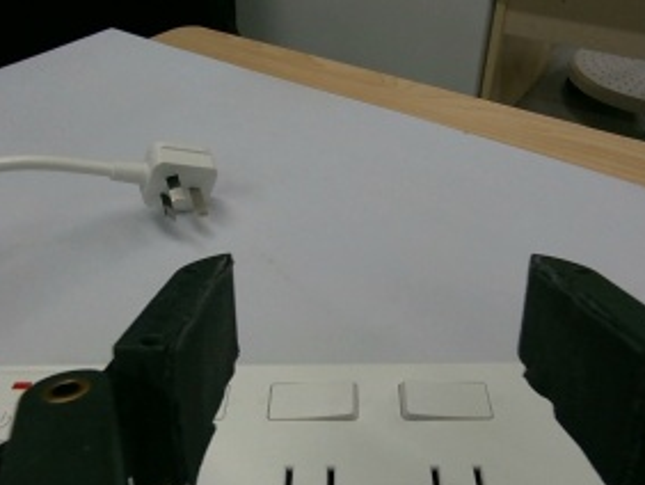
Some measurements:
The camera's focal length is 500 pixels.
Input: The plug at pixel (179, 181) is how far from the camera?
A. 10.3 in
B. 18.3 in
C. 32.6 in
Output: A
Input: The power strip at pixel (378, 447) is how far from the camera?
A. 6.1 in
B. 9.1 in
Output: A
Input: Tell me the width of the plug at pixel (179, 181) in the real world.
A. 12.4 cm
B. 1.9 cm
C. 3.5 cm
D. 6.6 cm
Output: C
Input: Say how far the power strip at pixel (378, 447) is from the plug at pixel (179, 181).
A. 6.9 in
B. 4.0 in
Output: A
